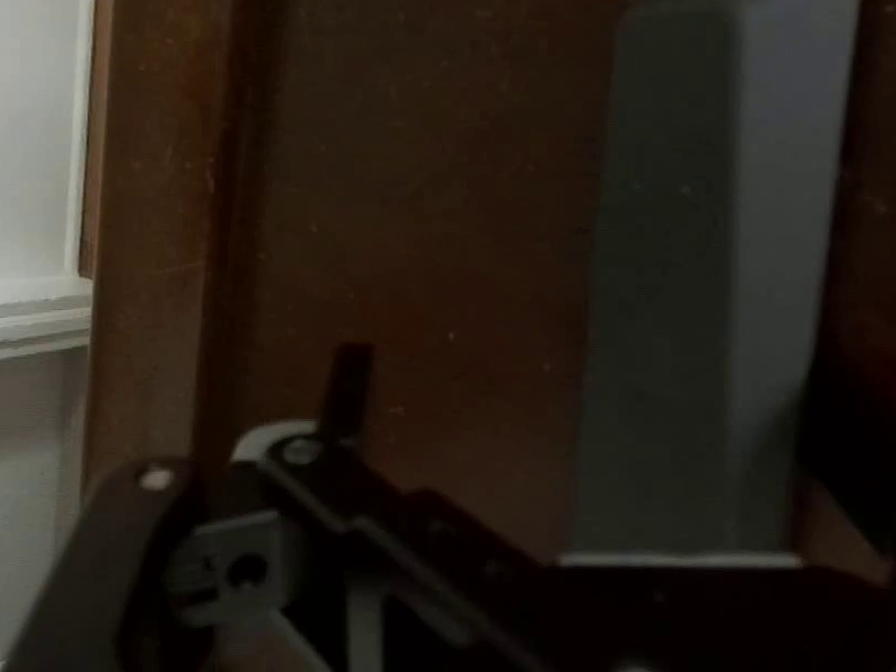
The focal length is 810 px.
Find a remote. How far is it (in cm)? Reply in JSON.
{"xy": [687, 254], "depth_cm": 14.4}
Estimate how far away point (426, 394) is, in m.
0.222
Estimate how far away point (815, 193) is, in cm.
14.5
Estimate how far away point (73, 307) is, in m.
1.430
